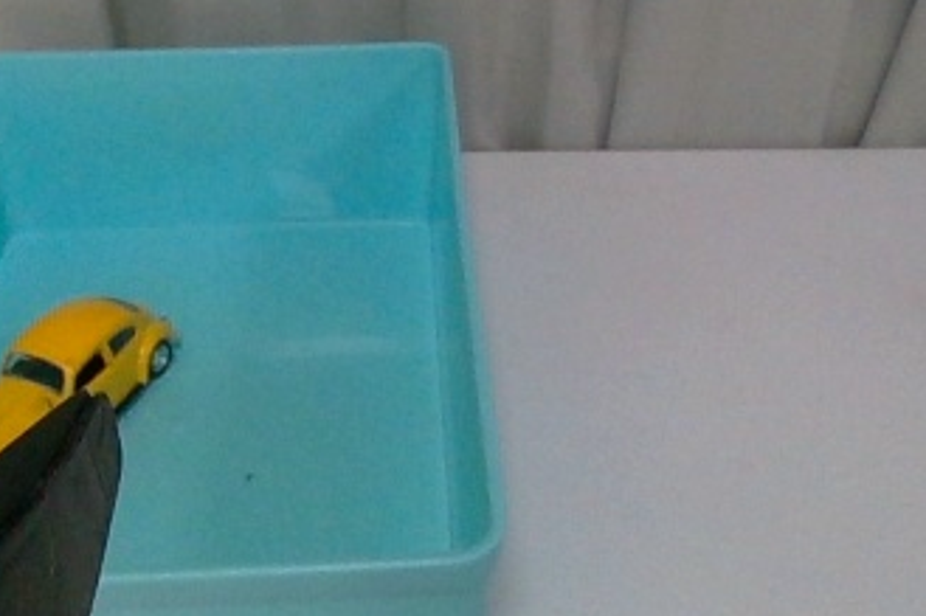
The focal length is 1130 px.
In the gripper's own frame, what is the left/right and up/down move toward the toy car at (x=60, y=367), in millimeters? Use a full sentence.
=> It's 160 millimetres to the left and 214 millimetres down in the gripper's frame.
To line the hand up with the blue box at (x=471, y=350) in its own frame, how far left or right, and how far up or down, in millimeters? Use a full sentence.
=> The gripper should go 2 millimetres to the left and 158 millimetres down.
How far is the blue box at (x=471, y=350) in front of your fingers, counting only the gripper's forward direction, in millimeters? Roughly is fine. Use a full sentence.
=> The approach-axis offset between the TCP and the blue box at (x=471, y=350) is 200 millimetres.
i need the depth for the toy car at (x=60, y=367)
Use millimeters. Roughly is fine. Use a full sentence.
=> Along the camera's viewing axis, the toy car at (x=60, y=367) is 433 millimetres out.
